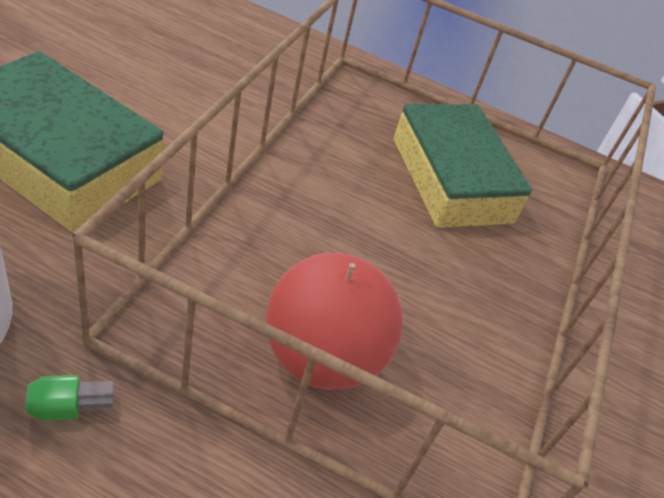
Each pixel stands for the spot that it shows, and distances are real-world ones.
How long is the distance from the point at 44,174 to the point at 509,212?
281 mm

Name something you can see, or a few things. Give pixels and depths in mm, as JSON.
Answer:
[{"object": "plug", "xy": [67, 397], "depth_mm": 306}]

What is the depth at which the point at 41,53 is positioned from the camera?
1.419 feet

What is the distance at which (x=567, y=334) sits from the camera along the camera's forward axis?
0.399 metres

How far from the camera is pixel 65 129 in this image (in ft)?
1.278

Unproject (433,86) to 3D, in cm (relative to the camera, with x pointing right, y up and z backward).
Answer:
(8.2, 13.1, -56.7)

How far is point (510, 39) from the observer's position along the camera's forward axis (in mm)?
2355

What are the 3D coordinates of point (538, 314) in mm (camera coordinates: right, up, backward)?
(122, -39, -416)

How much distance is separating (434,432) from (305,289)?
0.288ft

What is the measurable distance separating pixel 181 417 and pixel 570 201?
1.034 ft

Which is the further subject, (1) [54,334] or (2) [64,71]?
(2) [64,71]

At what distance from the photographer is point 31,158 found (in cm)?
37.0

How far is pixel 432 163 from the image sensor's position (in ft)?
1.468

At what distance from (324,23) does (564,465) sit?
2011 mm

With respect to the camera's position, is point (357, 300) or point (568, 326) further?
point (568, 326)

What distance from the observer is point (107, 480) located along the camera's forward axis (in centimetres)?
30.0

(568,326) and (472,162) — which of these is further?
(472,162)

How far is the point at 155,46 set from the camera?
0.529 meters
